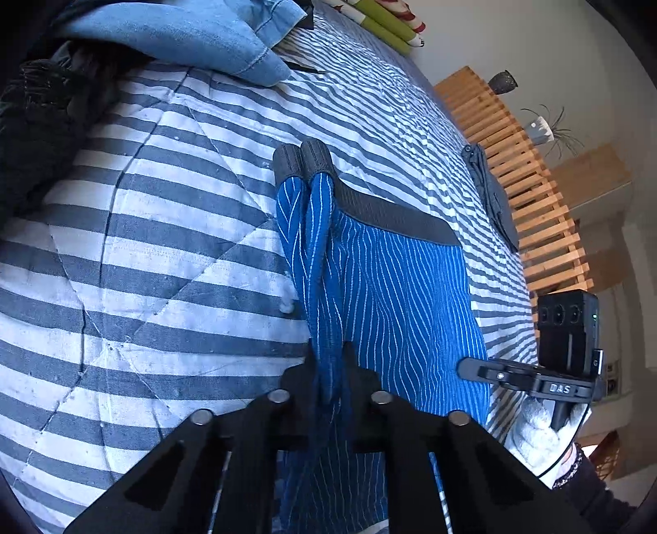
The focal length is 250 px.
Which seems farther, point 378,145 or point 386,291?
point 378,145

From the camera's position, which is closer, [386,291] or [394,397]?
[394,397]

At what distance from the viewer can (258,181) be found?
0.435ft

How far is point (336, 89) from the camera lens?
22.8cm

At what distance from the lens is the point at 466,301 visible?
0.688ft

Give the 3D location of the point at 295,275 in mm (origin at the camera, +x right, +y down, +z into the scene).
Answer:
(-17, -2, 122)

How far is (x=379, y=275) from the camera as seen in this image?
0.553ft

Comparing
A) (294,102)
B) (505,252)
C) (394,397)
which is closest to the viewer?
(394,397)

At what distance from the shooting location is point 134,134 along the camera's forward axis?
88 millimetres

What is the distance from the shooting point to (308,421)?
0.072 m

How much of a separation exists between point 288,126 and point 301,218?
0.091 meters

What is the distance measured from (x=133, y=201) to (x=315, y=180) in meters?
0.094

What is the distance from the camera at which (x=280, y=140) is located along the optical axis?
15.3cm

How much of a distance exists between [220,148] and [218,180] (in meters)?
0.025

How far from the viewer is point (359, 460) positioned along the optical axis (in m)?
0.112

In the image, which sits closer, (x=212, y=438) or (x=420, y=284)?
(x=212, y=438)

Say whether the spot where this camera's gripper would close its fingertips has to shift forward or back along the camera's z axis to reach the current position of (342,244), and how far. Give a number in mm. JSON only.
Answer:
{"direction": "forward", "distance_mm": 25}

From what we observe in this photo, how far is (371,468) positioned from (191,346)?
4.63 inches

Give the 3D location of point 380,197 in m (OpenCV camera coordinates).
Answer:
(0.041, -0.065, 0.192)

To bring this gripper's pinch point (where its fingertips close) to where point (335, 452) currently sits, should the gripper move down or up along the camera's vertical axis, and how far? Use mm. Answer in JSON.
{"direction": "down", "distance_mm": 53}

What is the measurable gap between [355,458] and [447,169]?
43.6cm

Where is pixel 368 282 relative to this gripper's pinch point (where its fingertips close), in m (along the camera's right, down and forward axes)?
(0.026, -0.033, 0.030)

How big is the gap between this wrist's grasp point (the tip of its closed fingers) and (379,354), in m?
0.038

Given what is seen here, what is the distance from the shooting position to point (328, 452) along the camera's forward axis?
10.6 centimetres

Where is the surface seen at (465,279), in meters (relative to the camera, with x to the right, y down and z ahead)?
(0.131, 0.000, 0.218)

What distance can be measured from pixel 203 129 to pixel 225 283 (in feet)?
0.313

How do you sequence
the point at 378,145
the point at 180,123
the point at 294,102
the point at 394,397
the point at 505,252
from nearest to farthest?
the point at 394,397 → the point at 180,123 → the point at 294,102 → the point at 378,145 → the point at 505,252
